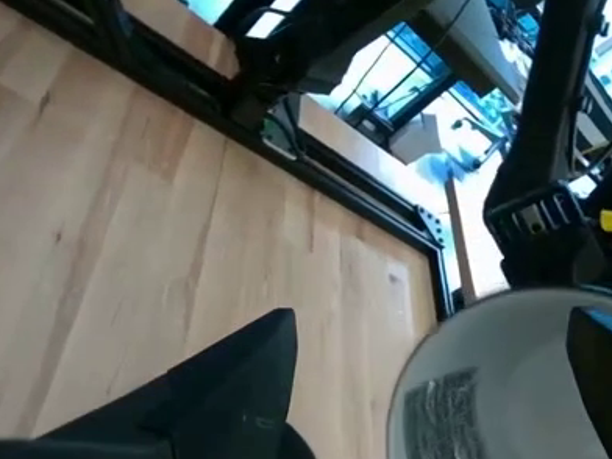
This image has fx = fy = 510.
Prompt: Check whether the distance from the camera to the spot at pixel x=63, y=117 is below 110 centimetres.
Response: Yes

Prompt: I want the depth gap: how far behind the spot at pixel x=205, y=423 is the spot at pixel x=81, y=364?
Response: Around 32.3 centimetres, I think.

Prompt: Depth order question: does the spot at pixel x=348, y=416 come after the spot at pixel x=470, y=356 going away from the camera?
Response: Yes

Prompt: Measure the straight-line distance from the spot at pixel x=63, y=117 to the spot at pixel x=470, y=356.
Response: Straight line: 43.9 centimetres.

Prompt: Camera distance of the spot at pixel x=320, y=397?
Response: I'd say 50.9 centimetres.

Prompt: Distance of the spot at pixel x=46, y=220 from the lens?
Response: Approximately 43.3 centimetres.

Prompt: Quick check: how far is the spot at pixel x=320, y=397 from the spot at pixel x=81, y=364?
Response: Roughly 22.3 centimetres in a straight line.

